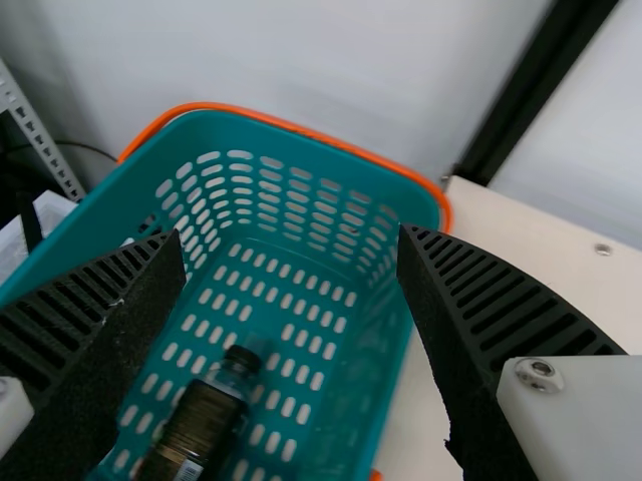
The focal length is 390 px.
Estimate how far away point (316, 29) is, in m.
0.424
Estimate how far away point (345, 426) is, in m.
0.287
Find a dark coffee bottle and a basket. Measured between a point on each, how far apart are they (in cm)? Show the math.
Dark coffee bottle: pixel (201, 426), depth ~ 34.4 cm
Basket: pixel (376, 400), depth ~ 24.3 cm
Offset across the image ~ 15.6 cm
Depth offset = 34.4 - 24.3 = 10.1 cm
Total distance = sqrt(offset across the image**2 + depth offset**2) = sqrt(15.6**2 + 10.1**2) = 18.6 cm
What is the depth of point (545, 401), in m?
0.064
